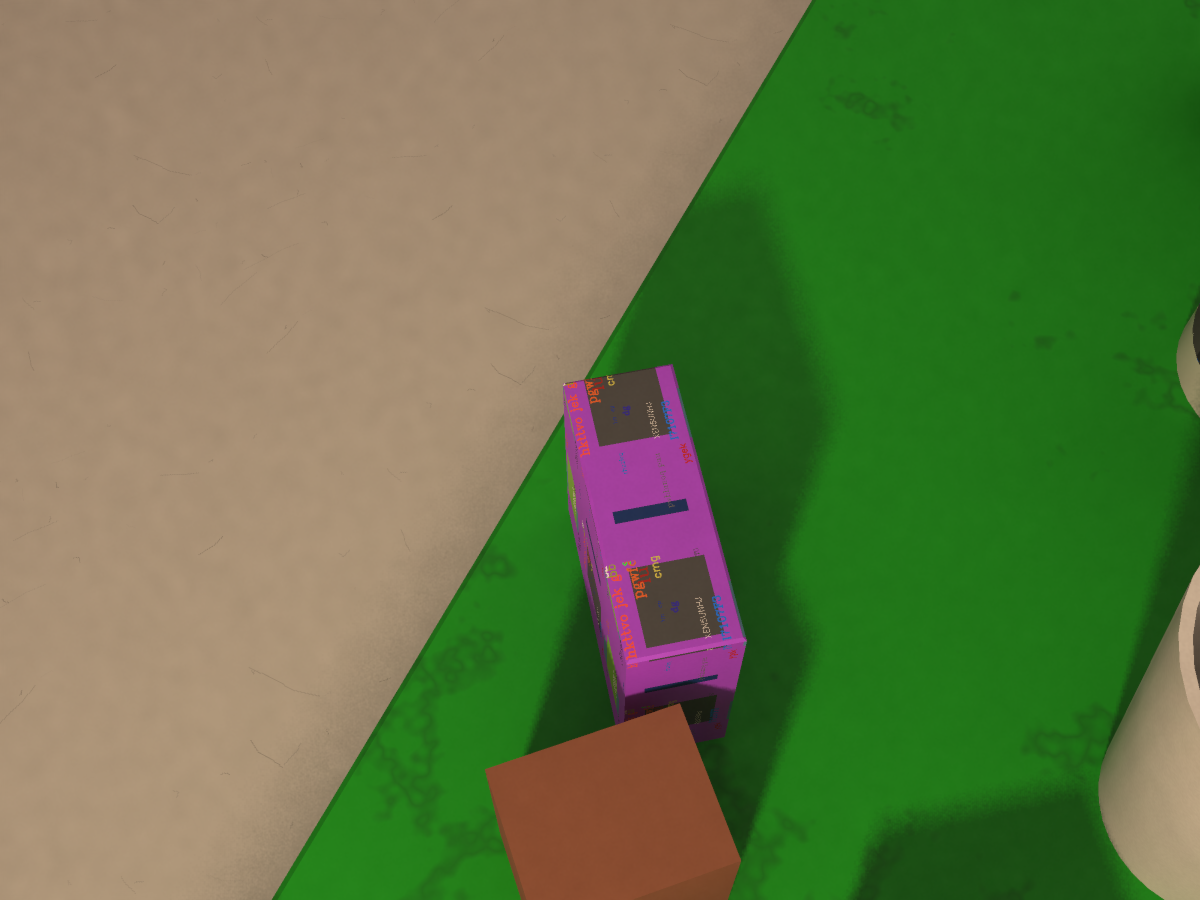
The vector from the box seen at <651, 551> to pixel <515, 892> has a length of 10.4 centimeters.
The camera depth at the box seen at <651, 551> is 36.0 centimeters.
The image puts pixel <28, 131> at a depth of 145.0 centimeters.
